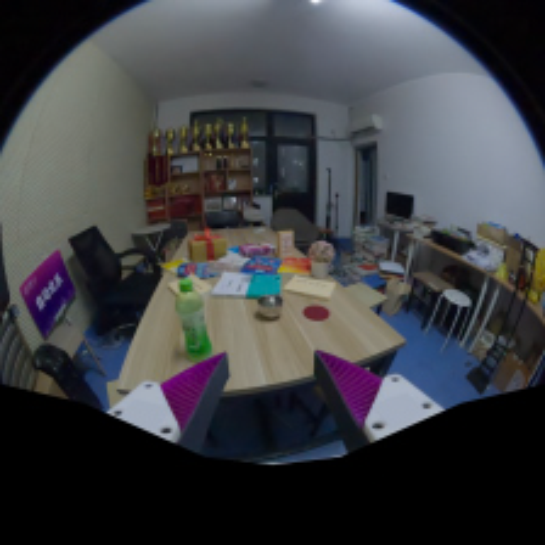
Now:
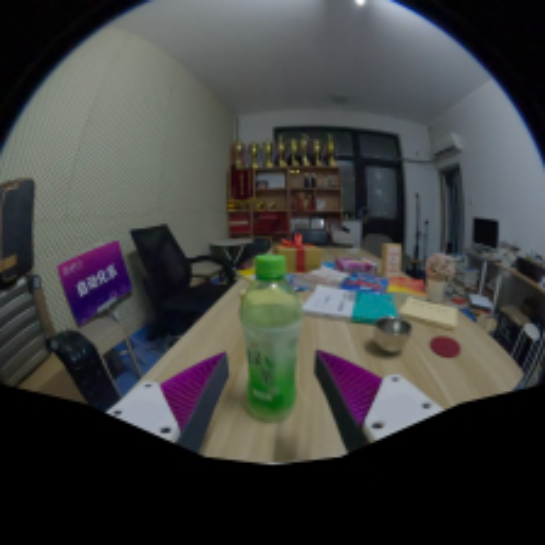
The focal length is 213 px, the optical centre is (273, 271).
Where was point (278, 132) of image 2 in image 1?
[194, 116]
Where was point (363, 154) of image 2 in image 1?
[277, 134]
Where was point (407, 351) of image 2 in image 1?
[284, 317]
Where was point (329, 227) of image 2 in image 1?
[241, 204]
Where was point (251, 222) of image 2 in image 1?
[167, 207]
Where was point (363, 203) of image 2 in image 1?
[274, 179]
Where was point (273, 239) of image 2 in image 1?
[188, 221]
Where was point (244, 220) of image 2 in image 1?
[160, 205]
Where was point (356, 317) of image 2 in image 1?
[250, 295]
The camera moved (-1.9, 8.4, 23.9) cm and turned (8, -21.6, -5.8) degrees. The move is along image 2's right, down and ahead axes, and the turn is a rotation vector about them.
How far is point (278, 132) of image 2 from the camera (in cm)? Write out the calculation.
In image 1: (194, 116)
Lens distortion: too large to triangulate
Depth ≈ 304.2 cm
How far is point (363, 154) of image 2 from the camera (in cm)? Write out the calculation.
In image 1: (277, 134)
Lens distortion: too large to triangulate
Depth ≈ 295.0 cm
